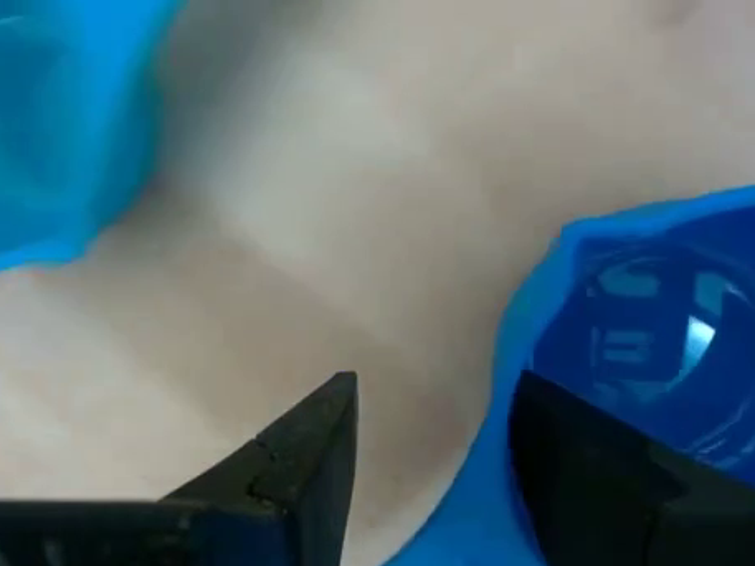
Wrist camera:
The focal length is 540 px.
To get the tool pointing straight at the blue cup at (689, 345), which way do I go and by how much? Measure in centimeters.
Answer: right: 5.7 cm and up: 0.6 cm
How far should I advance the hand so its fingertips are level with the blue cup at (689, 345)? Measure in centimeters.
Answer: 1.0 cm
